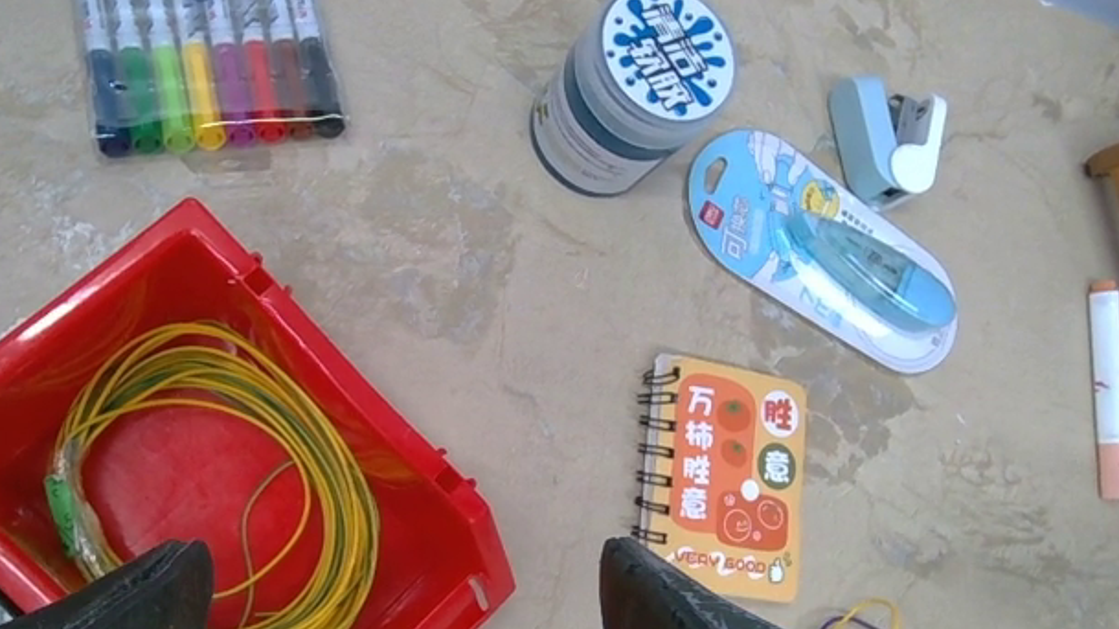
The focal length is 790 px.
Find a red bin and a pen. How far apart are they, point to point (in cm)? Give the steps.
Red bin: at (204, 232), depth ≈ 24.8 cm
Pen: at (1110, 388), depth ≈ 42.9 cm
Gap across the image ≈ 44.4 cm
Depth gap = 42.9 - 24.8 = 18.1 cm
Distance = sqrt(gap across the image^2 + depth gap^2) = sqrt(44.4^2 + 18.1^2) = 47.9 cm
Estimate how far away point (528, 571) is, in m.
0.342
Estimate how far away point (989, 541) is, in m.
0.407
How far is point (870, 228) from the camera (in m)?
0.406
